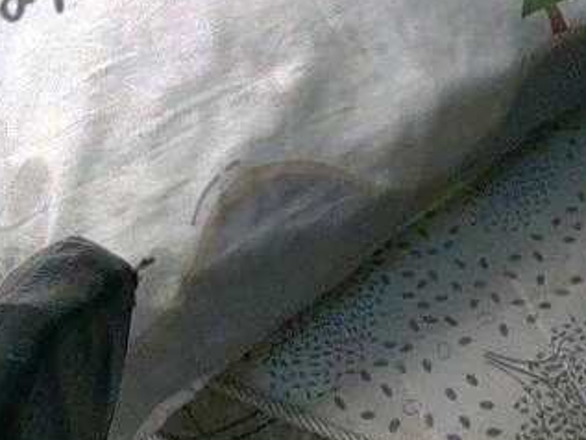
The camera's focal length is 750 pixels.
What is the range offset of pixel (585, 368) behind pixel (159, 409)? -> about 96 mm
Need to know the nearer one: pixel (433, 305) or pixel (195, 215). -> pixel (195, 215)
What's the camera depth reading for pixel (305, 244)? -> about 381 mm
